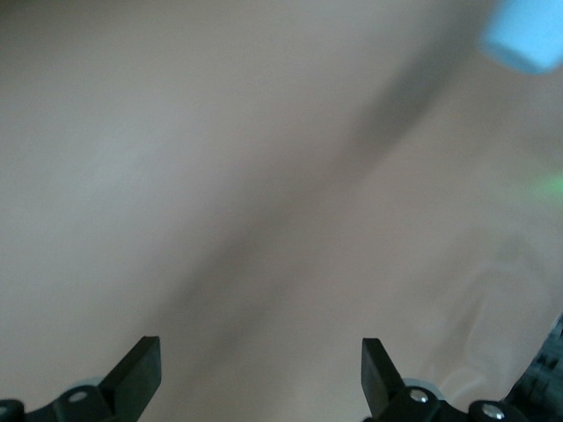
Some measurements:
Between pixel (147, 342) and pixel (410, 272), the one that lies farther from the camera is pixel (410, 272).
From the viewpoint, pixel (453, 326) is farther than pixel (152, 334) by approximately twenty centimetres.
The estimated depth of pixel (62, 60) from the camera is forty-three centimetres.
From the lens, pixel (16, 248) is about forty-two centimetres away.
